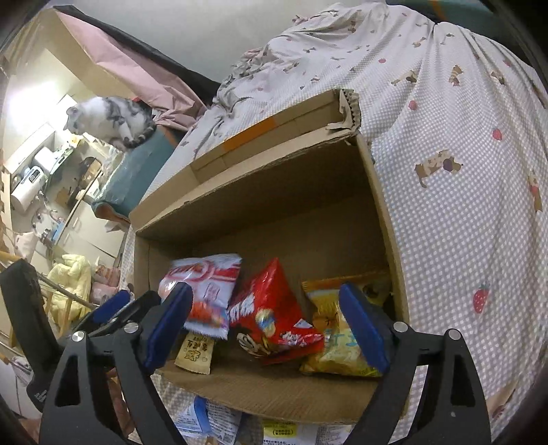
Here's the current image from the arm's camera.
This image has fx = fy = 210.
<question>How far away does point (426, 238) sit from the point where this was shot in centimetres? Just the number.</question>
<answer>17.5</answer>
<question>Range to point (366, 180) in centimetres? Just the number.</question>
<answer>17.0</answer>
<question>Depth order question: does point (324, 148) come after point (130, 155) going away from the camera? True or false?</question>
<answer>False.</answer>
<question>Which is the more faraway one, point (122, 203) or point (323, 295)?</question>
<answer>point (122, 203)</answer>
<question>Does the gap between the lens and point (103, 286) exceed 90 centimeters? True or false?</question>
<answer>True.</answer>
